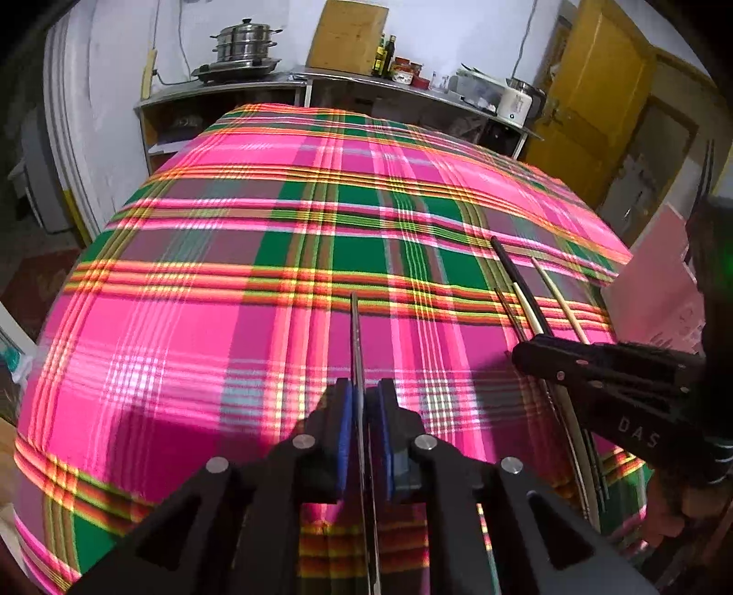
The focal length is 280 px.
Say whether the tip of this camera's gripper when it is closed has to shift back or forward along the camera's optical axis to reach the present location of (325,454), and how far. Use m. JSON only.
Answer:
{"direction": "back", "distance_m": 0.056}

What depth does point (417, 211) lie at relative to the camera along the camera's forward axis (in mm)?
226

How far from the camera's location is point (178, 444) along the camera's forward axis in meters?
0.094

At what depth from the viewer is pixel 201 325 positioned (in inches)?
5.10

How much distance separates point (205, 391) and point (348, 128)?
0.404 meters

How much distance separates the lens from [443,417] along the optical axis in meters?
0.126

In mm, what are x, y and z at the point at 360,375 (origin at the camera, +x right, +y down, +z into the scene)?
(-1, 28, 126)

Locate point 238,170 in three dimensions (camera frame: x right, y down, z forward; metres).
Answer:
(-0.118, -0.139, 0.227)

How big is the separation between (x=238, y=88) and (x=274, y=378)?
3.668ft

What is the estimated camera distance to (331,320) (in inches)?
5.80

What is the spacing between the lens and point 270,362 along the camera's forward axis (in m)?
0.127

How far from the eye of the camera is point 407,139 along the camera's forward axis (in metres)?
0.368

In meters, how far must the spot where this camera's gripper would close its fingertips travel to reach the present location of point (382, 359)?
0.019

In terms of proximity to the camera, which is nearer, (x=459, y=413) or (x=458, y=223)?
(x=459, y=413)

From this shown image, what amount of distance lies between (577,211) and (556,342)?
0.433m

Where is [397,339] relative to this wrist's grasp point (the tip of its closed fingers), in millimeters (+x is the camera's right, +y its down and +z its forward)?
(19, -22, 18)

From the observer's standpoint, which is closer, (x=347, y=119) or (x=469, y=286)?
(x=469, y=286)

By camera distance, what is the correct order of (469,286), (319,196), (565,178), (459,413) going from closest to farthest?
1. (459,413)
2. (469,286)
3. (319,196)
4. (565,178)

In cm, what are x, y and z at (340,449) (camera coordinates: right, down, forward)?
(-0.6, 4.0, 7.6)

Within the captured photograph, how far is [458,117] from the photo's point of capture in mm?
1185

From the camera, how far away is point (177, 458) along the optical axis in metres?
0.089

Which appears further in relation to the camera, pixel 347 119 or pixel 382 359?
pixel 347 119

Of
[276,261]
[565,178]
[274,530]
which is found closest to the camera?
[274,530]

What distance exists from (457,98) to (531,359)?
1.519m

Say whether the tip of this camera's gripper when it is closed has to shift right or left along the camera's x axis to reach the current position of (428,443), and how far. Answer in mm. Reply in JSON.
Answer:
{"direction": "right", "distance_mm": 20}

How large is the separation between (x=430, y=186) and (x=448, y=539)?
284 mm

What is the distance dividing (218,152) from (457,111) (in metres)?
1.444
